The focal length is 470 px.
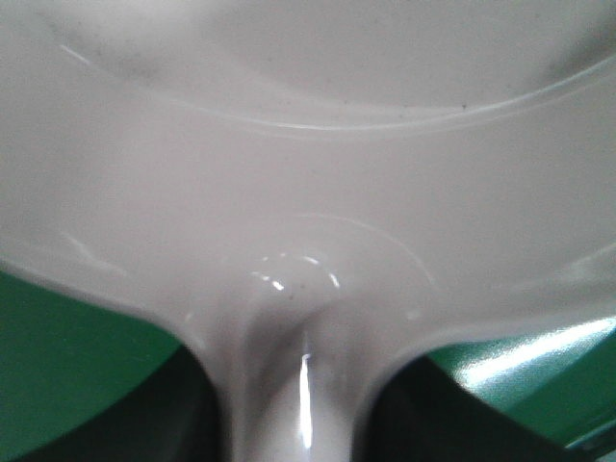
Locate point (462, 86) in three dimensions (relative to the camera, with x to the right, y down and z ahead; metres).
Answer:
(0.039, -0.029, 0.111)

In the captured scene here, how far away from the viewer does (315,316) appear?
0.101 m

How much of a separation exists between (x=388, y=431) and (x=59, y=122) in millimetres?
93

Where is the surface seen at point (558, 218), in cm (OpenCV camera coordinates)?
(5.8, 0.2, 10.5)

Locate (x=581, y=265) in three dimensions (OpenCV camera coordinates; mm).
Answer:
(65, 13, 108)

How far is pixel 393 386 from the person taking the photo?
0.080 meters

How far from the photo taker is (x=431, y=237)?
0.358ft

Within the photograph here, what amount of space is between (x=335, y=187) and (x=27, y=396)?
0.228 meters

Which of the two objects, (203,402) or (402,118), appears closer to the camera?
(203,402)

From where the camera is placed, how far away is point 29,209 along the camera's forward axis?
0.105 m

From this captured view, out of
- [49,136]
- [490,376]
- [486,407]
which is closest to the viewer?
[486,407]

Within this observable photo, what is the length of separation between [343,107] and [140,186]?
0.168 feet

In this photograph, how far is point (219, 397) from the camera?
8.5 cm

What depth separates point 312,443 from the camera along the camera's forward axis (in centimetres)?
8.3

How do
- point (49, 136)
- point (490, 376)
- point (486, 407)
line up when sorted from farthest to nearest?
point (490, 376) > point (49, 136) > point (486, 407)

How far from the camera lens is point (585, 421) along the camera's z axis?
0.695ft

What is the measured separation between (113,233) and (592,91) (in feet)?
0.371

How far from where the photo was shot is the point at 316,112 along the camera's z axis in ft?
0.375

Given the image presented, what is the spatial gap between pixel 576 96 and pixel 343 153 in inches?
2.14

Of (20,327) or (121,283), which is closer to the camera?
(121,283)

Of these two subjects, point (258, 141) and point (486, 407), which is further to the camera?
point (258, 141)

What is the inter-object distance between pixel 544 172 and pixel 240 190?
0.232ft

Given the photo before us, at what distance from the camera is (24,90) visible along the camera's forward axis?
0.349ft
